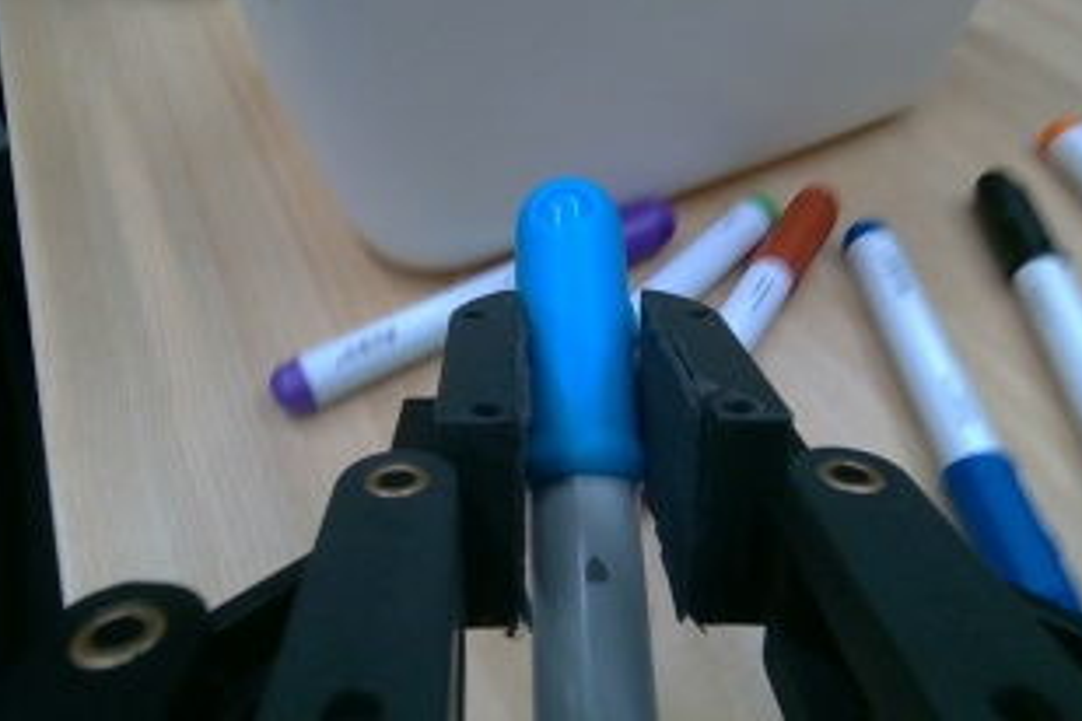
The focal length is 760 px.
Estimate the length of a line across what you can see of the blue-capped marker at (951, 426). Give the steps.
Physical size ≈ 1.5 cm
Opposite edges: (932, 436), (982, 411)
Apparent size = √((982 - 932)² + (436 - 411)²) = 56 px
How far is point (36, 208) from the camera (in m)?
0.263
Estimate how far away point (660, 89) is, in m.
0.214
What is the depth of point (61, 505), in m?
0.193
